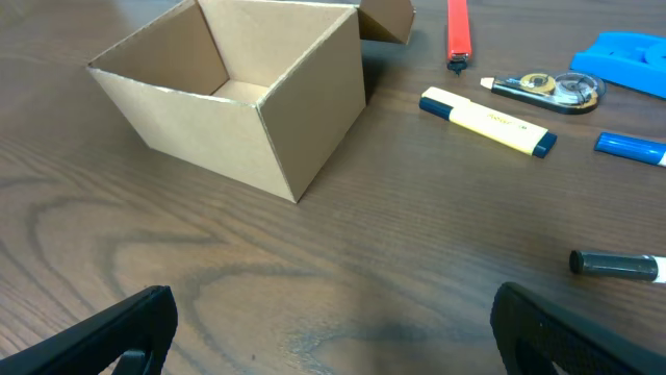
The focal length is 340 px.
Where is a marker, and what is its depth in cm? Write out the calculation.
Location: (516, 133)
Endpoints: (421, 97), (550, 146)
Apparent span = √((550 - 421)² + (146 - 97)²) = 138 px
True span ≈ 11.5 cm
Distance = focal length · true span / apparent span = 340 · 11.5 / 138 = 28.3 cm
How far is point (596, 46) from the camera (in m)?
0.320
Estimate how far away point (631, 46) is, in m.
0.302
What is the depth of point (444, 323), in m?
0.200
